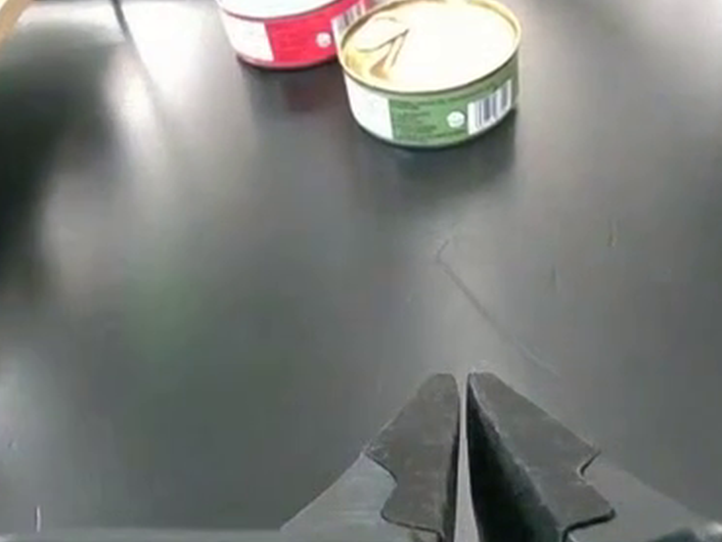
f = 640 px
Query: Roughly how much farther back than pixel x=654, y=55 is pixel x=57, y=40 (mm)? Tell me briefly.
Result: 104 millimeters more distance.
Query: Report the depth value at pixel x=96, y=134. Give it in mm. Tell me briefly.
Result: Roughly 343 millimeters.
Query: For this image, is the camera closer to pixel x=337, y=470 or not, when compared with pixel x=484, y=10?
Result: Yes
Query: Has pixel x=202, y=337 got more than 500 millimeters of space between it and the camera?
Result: No
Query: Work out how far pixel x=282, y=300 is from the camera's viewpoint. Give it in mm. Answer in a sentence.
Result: Its depth is about 248 millimeters.
